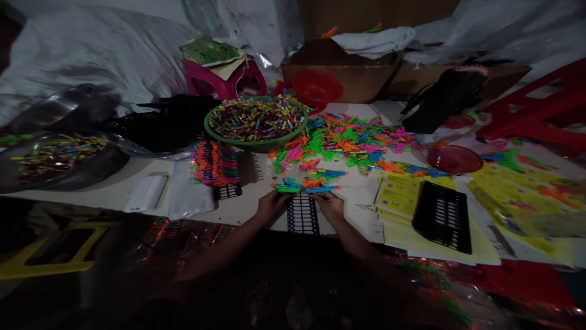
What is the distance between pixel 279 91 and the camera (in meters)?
0.663

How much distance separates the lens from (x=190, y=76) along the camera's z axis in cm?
62.3

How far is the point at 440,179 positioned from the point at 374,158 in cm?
22.0

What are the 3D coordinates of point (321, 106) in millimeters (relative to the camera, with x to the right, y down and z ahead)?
(165, -371, 688)

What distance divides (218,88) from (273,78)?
0.496 m

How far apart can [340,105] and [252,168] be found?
2.193 ft

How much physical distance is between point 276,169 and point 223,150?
0.193 m

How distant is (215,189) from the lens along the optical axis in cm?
46.2

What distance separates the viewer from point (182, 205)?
0.432 meters

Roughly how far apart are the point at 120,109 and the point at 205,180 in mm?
591

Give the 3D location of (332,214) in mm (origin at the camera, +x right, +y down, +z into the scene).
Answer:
(117, 165, 371)

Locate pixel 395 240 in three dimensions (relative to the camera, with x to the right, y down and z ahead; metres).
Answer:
(0.284, 0.259, 0.377)

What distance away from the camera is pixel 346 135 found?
560mm

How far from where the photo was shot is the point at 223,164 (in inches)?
15.85

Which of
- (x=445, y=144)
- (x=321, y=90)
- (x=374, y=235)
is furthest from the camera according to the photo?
(x=321, y=90)

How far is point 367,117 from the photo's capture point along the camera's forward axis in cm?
71.4

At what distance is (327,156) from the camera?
1.814ft

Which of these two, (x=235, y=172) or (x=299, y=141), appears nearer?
(x=235, y=172)

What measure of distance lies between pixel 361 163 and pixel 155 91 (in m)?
0.913

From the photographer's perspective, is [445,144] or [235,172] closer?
[235,172]

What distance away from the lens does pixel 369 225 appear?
40.2 cm

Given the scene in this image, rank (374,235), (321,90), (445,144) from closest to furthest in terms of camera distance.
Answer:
(374,235), (445,144), (321,90)
